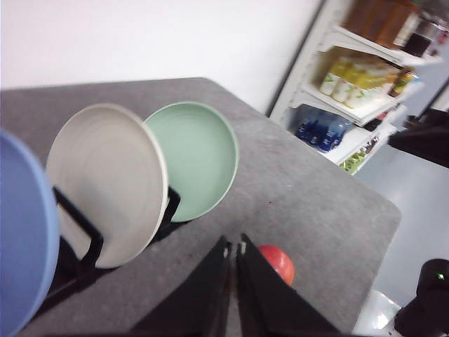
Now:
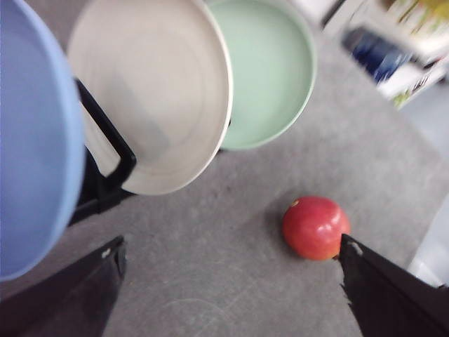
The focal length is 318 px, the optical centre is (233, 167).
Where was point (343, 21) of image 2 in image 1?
[286, 104]
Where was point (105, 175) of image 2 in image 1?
[81, 258]
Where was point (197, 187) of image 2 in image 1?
[162, 257]
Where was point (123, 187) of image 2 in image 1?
[95, 265]
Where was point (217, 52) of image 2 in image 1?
[153, 149]
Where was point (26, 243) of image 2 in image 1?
[20, 308]
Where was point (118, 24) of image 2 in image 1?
[83, 142]
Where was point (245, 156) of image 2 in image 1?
[203, 226]
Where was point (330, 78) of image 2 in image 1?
[273, 151]
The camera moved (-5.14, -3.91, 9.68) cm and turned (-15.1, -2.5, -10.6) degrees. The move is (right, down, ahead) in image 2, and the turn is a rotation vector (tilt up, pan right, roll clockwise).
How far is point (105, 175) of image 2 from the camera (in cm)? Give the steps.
In image 1: (81, 258)
Lens distortion: small
With the camera's turn undone = (81, 258) rotated by (15.1, 2.5, 10.6) degrees = (96, 145)
Shift in y = 145 - 175 = -30 px
Pixels from centre = 145 - 167 = -22 px
Depth = (focal length * move down - pixels from centre * move ahead) / shift = (318 * (-3.91) - (-22) * 9.68) / (-30) = (-1243.38 - (-212.96)) / (-30) = -1030.42 / (-30) = 34.3 cm
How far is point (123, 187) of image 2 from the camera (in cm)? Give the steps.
In image 1: (95, 265)
Lens distortion: small
With the camera's turn undone = (95, 265) rotated by (15.1, 2.5, 10.6) degrees = (108, 154)
Shift in y = 154 - 187 = -33 px
Pixels from centre = 154 - 167 = -13 px
Depth = (focal length * move down - pixels from centre * move ahead) / shift = (318 * (-3.91) - (-13) * 9.68) / (-33) = (-1243.38 - (-125.84)) / (-33) = -1117.54 / (-33) = 33.9 cm
